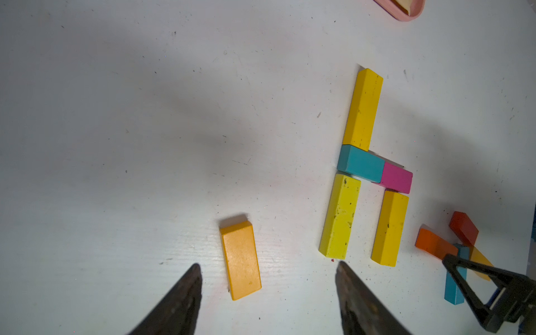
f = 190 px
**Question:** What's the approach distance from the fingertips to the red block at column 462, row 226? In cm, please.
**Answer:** Approx. 16.8 cm

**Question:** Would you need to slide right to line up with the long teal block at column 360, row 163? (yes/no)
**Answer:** Yes

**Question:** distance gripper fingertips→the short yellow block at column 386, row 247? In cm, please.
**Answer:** Approx. 21.6 cm

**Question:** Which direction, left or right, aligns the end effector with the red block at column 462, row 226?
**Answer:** Right

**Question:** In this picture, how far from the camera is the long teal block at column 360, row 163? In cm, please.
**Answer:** Approx. 21.9 cm

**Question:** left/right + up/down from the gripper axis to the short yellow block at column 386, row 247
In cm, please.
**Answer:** Right by 15.3 cm, down by 10.9 cm

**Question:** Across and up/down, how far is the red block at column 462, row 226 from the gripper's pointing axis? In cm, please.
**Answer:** Right by 32.1 cm, down by 13.5 cm

